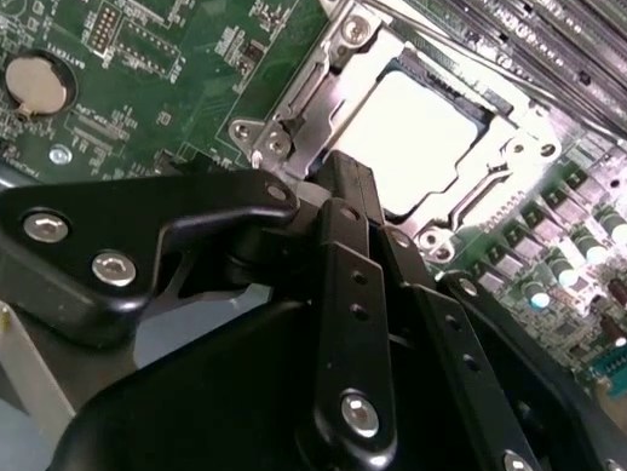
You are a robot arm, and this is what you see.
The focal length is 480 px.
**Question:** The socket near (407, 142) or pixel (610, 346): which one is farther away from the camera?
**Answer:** Pixel (610, 346)

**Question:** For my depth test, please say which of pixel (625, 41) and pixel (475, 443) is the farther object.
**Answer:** Pixel (625, 41)

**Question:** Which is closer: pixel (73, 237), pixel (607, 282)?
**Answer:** Pixel (73, 237)

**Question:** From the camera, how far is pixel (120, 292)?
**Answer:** ~2.7 in

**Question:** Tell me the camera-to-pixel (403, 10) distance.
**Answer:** ~5.7 in

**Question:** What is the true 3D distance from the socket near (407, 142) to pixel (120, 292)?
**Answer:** ~4.6 in

